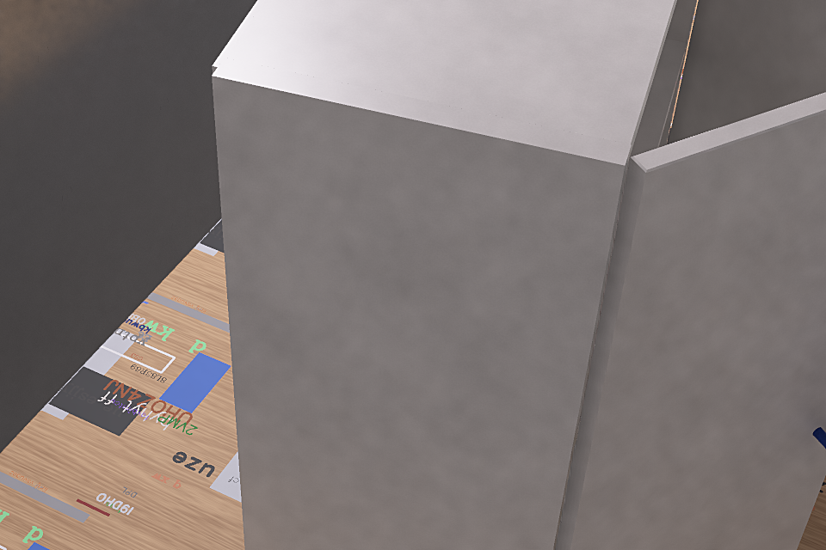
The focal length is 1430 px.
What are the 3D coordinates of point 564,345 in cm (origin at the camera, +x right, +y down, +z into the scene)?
(8.7, 4.0, 82.2)

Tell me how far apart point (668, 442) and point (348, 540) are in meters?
0.247

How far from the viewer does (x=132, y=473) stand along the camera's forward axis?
1187 mm

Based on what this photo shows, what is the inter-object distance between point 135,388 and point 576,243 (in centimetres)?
59.9

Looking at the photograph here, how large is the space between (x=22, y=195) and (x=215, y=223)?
43.9 centimetres

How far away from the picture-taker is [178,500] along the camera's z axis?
46.03 inches

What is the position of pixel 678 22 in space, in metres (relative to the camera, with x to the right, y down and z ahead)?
(0.225, -0.214, 1.211)

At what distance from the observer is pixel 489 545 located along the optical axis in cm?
97.3

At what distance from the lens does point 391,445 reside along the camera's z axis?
931 mm

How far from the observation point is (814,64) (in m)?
1.097

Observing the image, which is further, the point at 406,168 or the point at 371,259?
the point at 371,259

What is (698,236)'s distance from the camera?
783mm

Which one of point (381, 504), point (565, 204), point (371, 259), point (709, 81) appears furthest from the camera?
point (709, 81)

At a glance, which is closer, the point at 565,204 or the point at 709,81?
the point at 565,204

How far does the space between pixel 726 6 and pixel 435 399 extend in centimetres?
47.6

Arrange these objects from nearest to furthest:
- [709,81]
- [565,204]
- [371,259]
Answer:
1. [565,204]
2. [371,259]
3. [709,81]

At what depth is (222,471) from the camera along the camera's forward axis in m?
1.192

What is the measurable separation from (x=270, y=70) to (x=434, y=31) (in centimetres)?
9.8

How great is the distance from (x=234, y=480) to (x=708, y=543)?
39.0 cm

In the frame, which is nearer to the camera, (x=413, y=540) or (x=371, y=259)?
(x=371, y=259)

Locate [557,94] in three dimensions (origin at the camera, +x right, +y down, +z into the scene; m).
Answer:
(0.078, -0.097, 0.766)

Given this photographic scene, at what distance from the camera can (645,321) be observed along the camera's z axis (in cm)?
81.3

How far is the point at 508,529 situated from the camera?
3.133 feet
